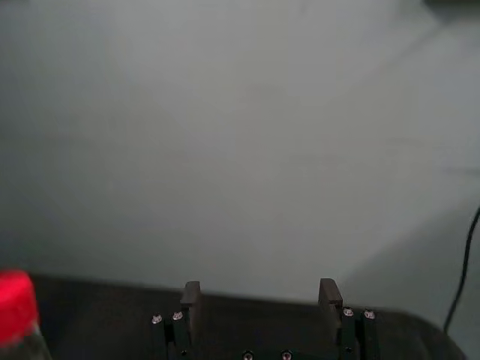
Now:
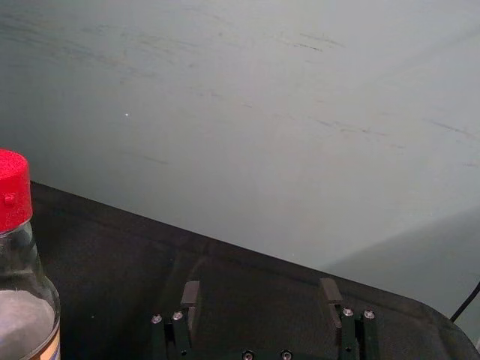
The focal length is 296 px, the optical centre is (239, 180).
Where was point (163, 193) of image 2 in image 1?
[163, 255]
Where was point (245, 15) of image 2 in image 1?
[204, 86]
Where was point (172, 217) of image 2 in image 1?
[176, 277]
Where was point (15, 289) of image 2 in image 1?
out of view
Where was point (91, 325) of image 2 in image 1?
out of view
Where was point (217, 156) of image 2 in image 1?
[205, 211]
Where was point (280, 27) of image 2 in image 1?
[235, 90]
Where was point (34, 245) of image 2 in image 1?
[41, 338]
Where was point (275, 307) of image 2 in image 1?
[271, 346]
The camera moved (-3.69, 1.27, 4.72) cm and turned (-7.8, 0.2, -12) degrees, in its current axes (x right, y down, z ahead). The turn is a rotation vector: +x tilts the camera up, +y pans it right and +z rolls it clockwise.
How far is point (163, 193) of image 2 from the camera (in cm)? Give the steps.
In image 1: (163, 255)
Lens distortion: small
Corrected for the turn = (163, 255) rotated by (7.8, -0.2, 12) degrees = (154, 197)
Disparity in x = 154 - 163 = -9 px, too small to triangulate
Depth ≈ 71.7 cm
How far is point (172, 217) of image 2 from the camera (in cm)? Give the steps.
In image 1: (176, 277)
Lens distortion: small
Corrected for the turn = (176, 277) rotated by (7.8, -0.2, 12) degrees = (163, 220)
Disparity in x = 163 - 172 = -9 px, too small to triangulate
Depth ≈ 73.8 cm
